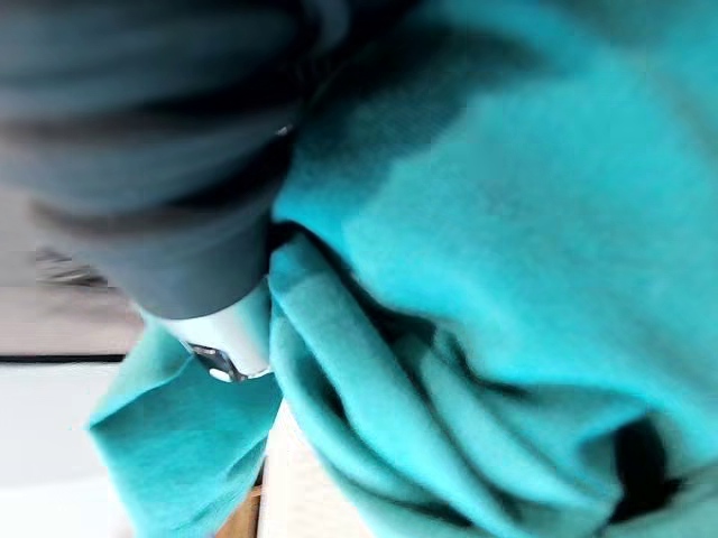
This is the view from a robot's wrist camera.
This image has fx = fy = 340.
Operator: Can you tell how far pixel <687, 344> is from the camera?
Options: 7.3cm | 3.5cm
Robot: 7.3cm
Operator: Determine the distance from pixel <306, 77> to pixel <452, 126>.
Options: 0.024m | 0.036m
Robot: 0.036m
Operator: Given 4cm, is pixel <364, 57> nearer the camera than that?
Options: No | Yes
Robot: No
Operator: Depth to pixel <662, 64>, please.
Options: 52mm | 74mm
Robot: 74mm
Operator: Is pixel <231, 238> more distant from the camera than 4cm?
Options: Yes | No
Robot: Yes
